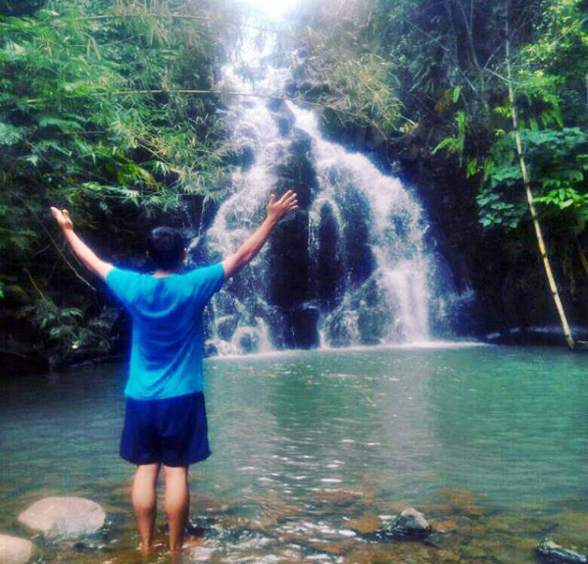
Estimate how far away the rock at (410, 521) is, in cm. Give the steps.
Opposite edges: (393, 525), (431, 525)
Actual size ≈ 19.9 cm
Apparent size = 431 - 393 = 38 px
Focal length ≈ 630 px
Depth = focal length × actual size / apparent size = 630 × 19.9 / 38 = 329.9 cm
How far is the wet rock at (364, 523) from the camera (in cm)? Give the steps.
Opposite edges: (348, 527), (377, 515)
Actual size ≈ 17.3 cm
Apparent size = √((377 - 348)² + (527 - 515)²) = 31 px
Depth = focal length × actual size / apparent size = 630 × 17.3 / 31 = 351.6 cm
